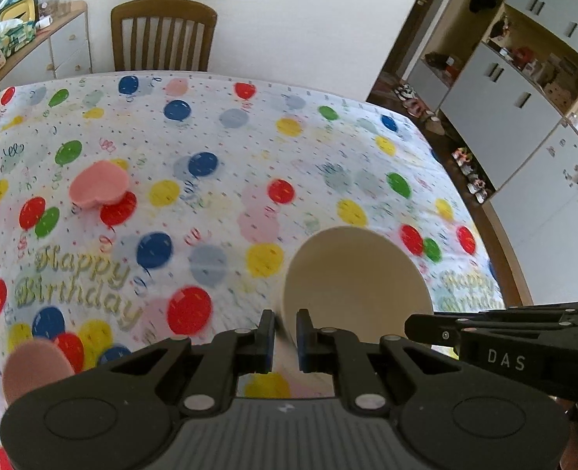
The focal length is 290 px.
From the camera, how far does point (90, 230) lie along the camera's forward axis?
270 mm

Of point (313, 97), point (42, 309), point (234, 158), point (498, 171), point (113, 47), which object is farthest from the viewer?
point (498, 171)

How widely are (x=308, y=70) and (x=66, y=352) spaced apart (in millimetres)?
1287

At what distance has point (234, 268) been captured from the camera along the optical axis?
11.60 inches

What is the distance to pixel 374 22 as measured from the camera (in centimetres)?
94.5

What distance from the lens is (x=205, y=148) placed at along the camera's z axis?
0.378m

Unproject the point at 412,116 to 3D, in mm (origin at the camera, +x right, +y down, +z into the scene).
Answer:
(1122, -1085, 2323)

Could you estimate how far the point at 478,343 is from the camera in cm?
10.2

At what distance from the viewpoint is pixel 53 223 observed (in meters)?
0.258

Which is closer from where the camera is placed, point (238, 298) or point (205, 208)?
point (238, 298)

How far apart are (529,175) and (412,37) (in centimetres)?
191.2

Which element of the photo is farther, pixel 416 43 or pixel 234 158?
pixel 416 43

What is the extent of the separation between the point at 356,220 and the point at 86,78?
549mm

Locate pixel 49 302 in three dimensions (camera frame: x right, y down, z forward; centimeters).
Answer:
(-24.3, 6.6, 21.6)

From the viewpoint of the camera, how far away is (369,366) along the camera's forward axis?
0.074m

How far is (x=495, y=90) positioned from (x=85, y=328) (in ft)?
8.330

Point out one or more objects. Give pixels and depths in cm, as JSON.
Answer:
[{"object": "cream bowl", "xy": [356, 282], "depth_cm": 20.5}, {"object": "pink heart-shaped dish", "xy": [98, 183], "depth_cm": 28.5}, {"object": "bench", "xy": [163, 10], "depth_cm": 75.7}]

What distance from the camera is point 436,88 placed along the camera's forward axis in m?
2.243
